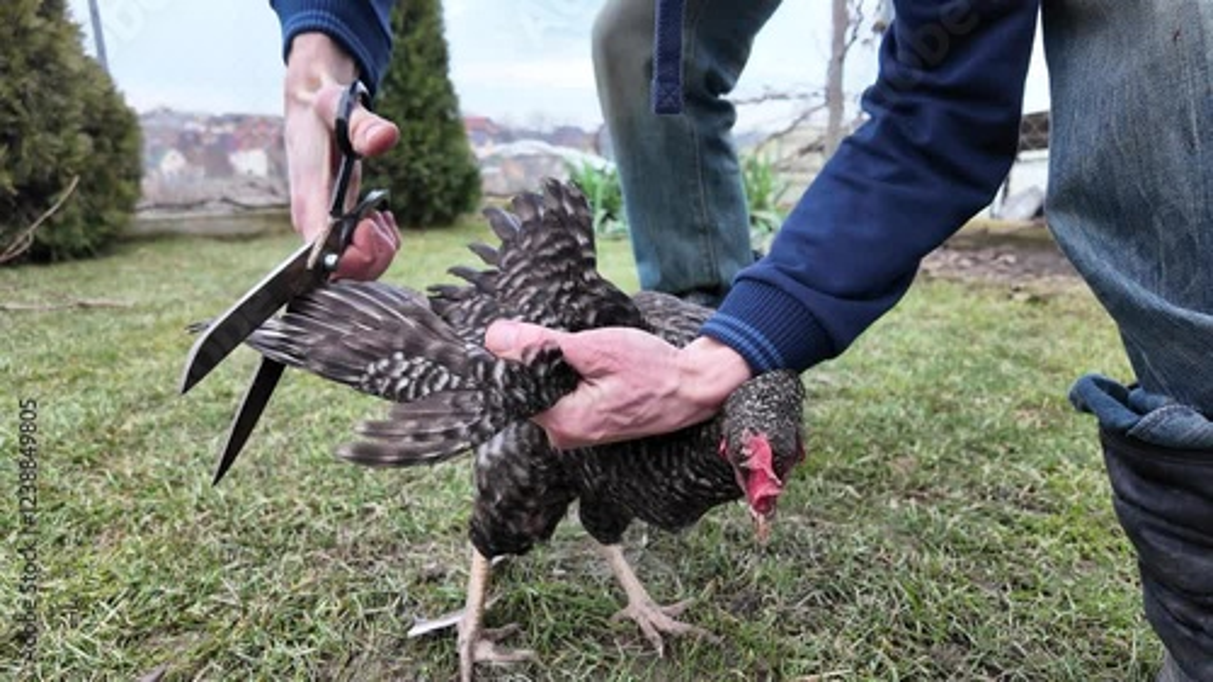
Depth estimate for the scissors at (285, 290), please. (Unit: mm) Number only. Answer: 660
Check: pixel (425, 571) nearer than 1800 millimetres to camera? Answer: yes
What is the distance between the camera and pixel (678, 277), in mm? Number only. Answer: 931
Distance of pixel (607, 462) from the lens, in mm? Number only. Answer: 645
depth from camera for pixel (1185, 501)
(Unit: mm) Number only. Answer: 513
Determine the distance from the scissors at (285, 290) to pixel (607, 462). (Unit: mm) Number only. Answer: 226
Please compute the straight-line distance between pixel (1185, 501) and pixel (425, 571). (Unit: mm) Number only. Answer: 486
